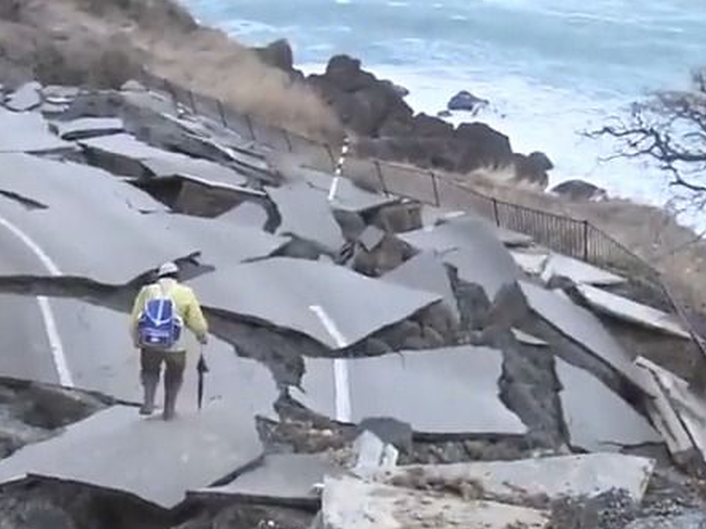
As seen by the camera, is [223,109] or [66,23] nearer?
[223,109]

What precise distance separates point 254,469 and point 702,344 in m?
6.78

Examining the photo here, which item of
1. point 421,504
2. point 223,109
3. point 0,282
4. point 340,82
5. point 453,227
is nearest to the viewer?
point 421,504

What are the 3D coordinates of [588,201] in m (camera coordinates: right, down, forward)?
(3.97, -1.06, 25.08)

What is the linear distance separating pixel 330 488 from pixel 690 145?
75.4ft

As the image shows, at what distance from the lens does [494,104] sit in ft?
124

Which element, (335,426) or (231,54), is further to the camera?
(231,54)

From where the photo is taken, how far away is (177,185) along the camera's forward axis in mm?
13779

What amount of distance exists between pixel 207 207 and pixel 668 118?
15.4m

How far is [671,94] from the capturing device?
26.7 metres

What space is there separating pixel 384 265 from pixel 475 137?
1650 centimetres

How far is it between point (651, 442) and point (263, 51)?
929 inches

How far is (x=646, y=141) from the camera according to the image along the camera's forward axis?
28266 mm

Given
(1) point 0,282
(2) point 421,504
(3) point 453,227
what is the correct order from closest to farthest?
(2) point 421,504 < (1) point 0,282 < (3) point 453,227

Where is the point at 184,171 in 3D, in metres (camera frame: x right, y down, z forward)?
(-1.63, -0.90, 14.06)

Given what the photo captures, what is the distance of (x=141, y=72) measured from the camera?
2712cm

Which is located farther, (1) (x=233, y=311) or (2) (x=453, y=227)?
(2) (x=453, y=227)

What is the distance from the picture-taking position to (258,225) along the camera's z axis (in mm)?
12884

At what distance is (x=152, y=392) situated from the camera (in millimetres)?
7840

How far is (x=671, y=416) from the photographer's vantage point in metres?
11.4

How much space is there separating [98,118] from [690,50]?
25.9m

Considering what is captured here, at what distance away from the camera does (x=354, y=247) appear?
43.0 ft

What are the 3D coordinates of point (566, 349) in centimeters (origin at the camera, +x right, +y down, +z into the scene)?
(170, 68, 1180)
